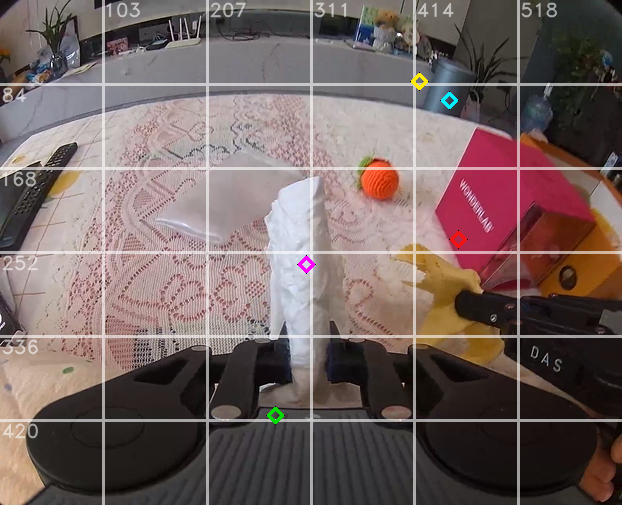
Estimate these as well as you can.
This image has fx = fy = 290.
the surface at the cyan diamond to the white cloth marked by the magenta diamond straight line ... 70.6 inches.
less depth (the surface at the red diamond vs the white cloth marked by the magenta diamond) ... The white cloth marked by the magenta diamond.
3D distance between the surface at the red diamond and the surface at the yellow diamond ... 66.9 inches.
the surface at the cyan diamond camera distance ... 54.9 inches.
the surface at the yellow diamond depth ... 57.9 inches.
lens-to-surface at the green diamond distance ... 2.4 inches.
